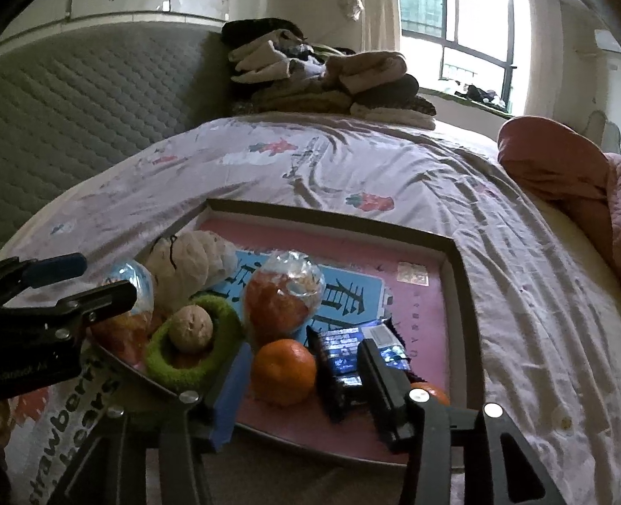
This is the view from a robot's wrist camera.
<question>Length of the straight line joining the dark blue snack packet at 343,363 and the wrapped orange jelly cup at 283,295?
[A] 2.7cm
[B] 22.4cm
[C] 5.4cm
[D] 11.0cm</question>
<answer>C</answer>
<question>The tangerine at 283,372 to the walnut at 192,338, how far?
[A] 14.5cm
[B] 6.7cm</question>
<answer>B</answer>
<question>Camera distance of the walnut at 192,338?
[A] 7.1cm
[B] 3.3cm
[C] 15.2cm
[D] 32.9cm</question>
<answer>C</answer>
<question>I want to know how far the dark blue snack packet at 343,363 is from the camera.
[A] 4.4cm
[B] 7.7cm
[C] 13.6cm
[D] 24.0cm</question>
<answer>C</answer>
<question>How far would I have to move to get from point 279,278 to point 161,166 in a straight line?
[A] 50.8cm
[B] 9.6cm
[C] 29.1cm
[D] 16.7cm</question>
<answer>A</answer>
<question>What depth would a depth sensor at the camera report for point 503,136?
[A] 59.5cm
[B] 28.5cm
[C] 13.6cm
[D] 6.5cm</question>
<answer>A</answer>
